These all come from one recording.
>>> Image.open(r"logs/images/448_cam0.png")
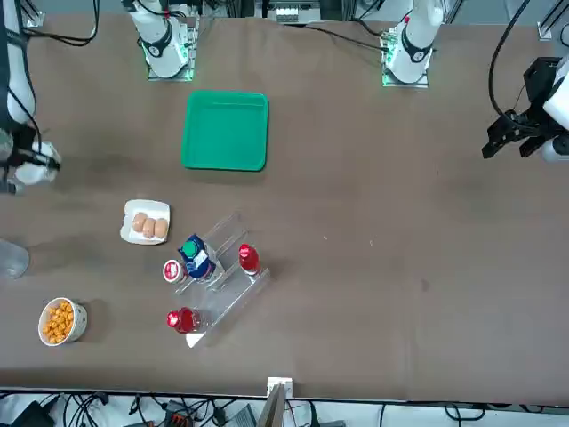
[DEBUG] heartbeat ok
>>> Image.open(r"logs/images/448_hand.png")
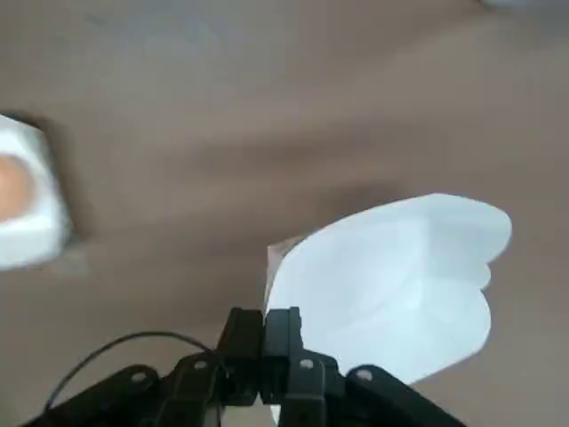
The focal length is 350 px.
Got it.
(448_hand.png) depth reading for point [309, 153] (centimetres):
30.8
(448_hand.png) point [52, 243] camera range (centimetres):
29.2
